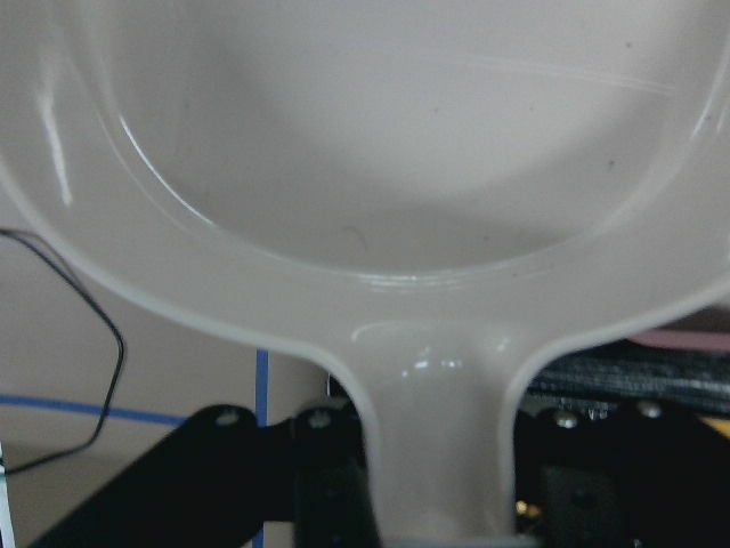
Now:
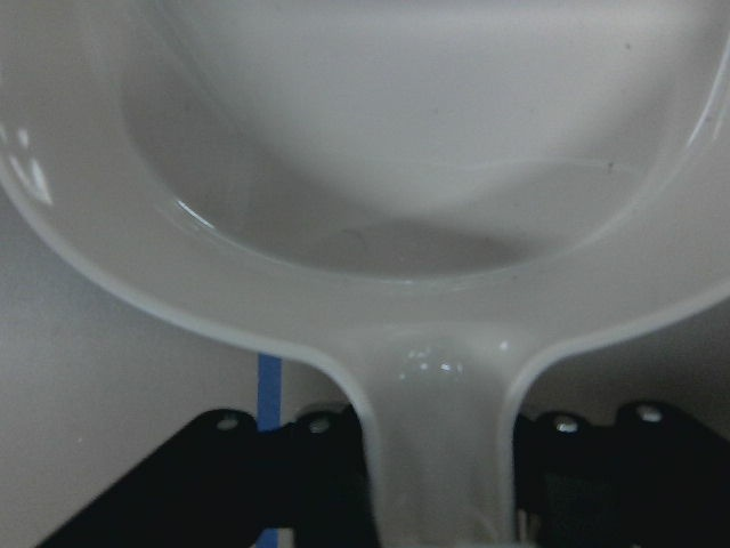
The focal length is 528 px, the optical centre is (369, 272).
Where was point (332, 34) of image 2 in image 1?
out of view
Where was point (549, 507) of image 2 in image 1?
on the gripper
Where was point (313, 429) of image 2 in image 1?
on the gripper
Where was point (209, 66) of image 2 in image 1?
out of view
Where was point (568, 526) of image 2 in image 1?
on the gripper
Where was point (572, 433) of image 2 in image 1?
on the gripper
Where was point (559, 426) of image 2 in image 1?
on the gripper
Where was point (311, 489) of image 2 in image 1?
on the gripper
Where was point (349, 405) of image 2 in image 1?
on the gripper
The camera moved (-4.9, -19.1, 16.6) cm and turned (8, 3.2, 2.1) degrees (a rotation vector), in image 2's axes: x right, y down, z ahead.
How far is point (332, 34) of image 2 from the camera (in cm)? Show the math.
Match in image 1: out of view, so can't triangulate
Depth by eye ≈ 16.8 cm
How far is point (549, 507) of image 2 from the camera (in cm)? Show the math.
Match in image 1: it moves with the camera, so can't triangulate
Depth by eye ≈ 8.6 cm
